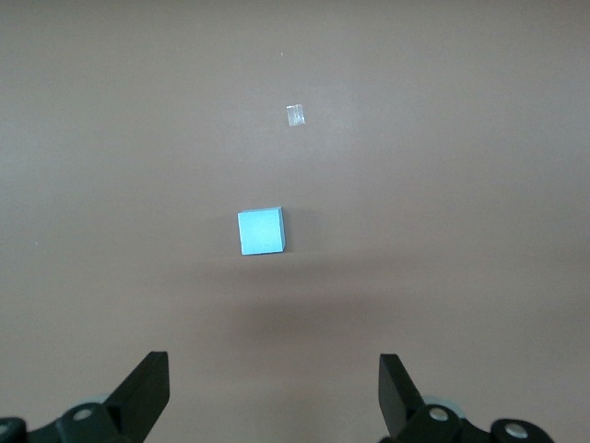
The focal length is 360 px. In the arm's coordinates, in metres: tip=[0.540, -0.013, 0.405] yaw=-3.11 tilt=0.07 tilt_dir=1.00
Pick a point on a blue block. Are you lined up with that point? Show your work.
Blue block: pixel (261, 225)
Spot straight below the gripper: (302, 226)
Offset right in the image ≈ -0.059 m
Offset up in the image ≈ 0.008 m
Image right, in the arm's axes = (cos(yaw), sin(yaw)) = (cos(-3.11), sin(-3.11)) = (-1.000, -0.032)
Image up, in the arm's axes = (-sin(yaw), cos(yaw)) = (0.032, -1.000)
Move = offset right * image right + offset up * image up = -0.059 * (-1.000, -0.032) + 0.008 * (0.032, -1.000) = (0.059, -0.006) m
Goal = tip + move = (0.540, -0.013) + (0.059, -0.006) = (0.599, -0.019) m
Length of the move = sqrt(0.059^2 + (-0.006)^2) = 0.059 m
Lined up (within 0.02 m)? 0.059 >= 0.02, so no
